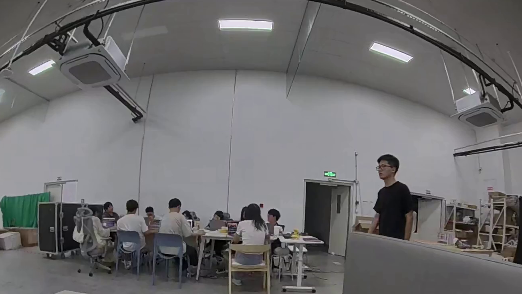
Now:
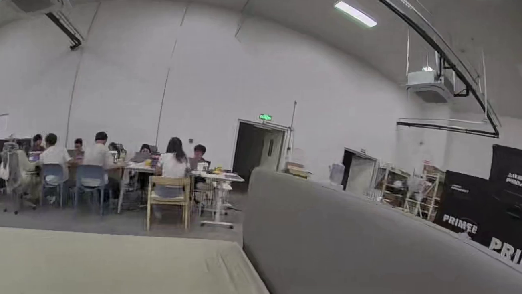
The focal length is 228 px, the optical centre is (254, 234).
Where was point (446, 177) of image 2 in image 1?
[519, 204]
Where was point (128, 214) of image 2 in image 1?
[207, 281]
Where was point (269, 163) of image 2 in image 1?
[339, 220]
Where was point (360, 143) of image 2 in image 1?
[424, 185]
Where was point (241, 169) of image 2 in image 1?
[314, 229]
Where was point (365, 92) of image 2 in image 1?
[418, 130]
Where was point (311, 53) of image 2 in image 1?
[360, 102]
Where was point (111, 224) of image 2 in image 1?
[190, 291]
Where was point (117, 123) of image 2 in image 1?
[187, 190]
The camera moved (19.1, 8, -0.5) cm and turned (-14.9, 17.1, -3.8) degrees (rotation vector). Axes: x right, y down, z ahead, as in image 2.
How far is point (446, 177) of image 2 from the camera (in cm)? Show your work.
Same point in image 1: (519, 204)
Lens distortion: too large to triangulate
Depth: about 173.6 cm
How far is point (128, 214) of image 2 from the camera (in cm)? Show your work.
Same point in image 1: (207, 281)
Lens distortion: too large to triangulate
Depth: about 325.6 cm
